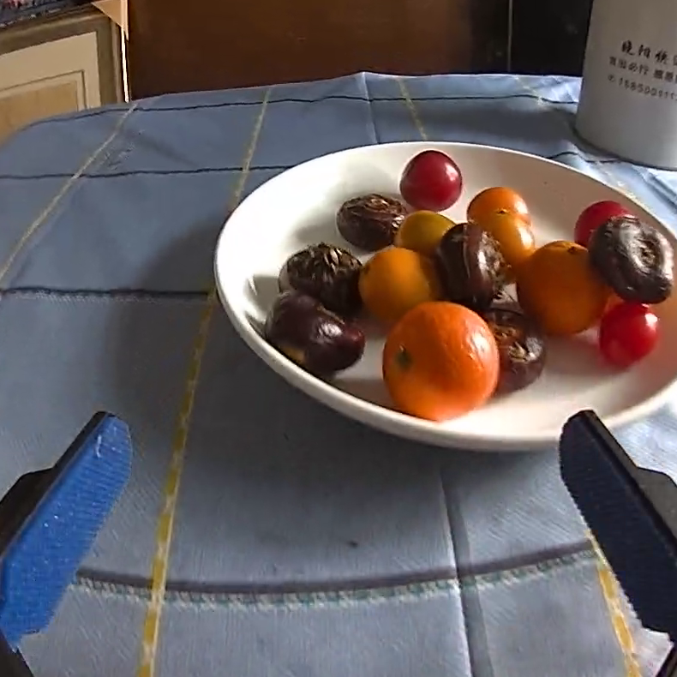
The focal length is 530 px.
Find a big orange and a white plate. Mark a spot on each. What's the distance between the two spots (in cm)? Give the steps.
Big orange: at (440, 361), depth: about 17.2 cm
White plate: at (266, 230), depth: about 29.0 cm
Offset across the image: about 9.1 cm
Depth offset = 29.0 - 17.2 = 11.8 cm
Total distance = sqrt(offset across the image^2 + depth offset^2) = sqrt(9.1^2 + 11.8^2) = 14.9 cm
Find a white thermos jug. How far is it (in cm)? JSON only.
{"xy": [652, 16], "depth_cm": 36.6}
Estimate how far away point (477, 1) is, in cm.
106.2
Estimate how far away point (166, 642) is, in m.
0.134
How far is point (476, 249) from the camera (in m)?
0.220
